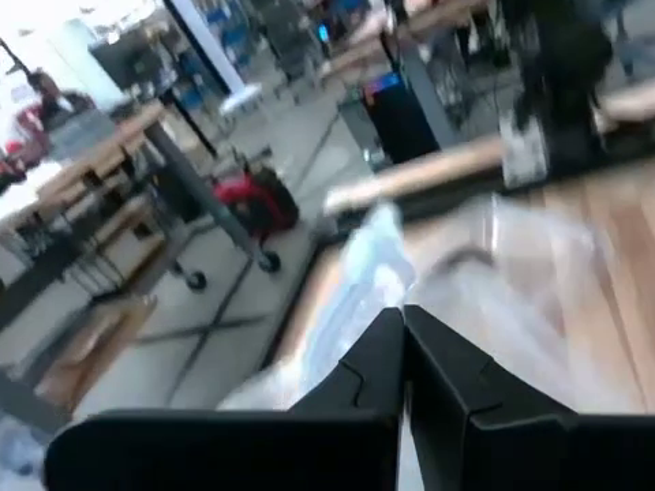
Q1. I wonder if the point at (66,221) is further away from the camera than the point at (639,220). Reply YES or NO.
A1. YES.

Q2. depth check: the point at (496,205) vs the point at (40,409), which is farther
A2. The point at (40,409).

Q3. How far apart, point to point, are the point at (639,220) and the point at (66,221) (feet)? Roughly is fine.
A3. About 8 ft.

